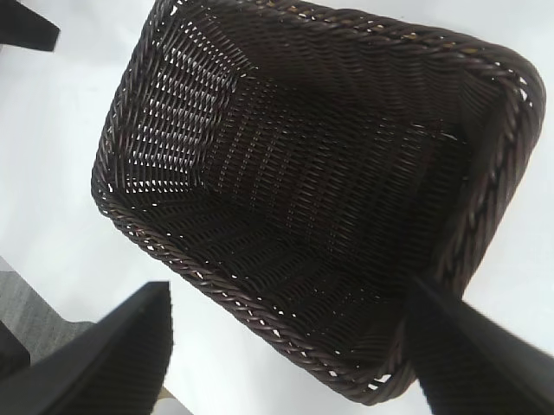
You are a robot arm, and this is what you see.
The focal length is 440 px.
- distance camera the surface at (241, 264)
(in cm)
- 30.6 centimeters
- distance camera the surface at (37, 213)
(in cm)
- 52.9 centimeters
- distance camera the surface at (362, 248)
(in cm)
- 33.1 centimeters
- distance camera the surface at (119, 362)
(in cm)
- 8.8 centimeters
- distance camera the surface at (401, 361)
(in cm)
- 20.8 centimeters
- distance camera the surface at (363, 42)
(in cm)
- 25.5 centimeters
